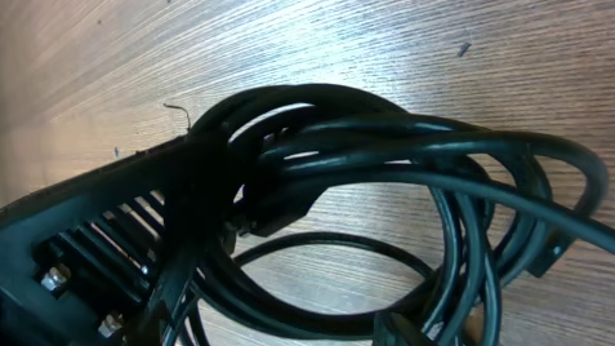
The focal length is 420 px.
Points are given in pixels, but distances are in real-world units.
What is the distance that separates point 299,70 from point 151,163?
5.94 inches

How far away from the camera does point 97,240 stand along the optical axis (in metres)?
0.113

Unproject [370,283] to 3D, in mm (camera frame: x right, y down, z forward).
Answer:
(35, 63, 241)

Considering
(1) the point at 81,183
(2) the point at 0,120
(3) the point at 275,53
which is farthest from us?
(2) the point at 0,120

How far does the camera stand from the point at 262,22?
0.265m

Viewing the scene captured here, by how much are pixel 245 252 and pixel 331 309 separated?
0.069 meters

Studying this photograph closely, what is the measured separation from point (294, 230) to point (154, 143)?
0.574ft

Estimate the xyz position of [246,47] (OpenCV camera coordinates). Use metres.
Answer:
(-0.041, -0.083, 0.277)

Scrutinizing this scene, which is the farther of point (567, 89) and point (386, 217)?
point (386, 217)

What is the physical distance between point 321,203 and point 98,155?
0.313m

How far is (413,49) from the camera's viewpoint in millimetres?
205

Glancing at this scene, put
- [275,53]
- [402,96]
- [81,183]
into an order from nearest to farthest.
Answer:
[81,183] → [402,96] → [275,53]

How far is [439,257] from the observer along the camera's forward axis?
0.697 ft

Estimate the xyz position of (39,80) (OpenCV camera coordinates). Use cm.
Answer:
(-36.8, -12.7, 54.3)

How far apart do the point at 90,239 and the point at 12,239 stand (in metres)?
0.019

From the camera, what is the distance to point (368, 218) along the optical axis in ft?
0.773

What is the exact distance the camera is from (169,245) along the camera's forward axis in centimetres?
12.2

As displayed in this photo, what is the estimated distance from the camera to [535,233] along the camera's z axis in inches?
5.32

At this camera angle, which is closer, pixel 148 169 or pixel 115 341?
pixel 115 341

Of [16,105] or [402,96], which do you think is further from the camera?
[16,105]

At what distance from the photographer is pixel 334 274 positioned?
0.257 metres

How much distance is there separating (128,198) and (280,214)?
4.6 cm

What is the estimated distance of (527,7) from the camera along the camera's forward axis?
17.3 cm
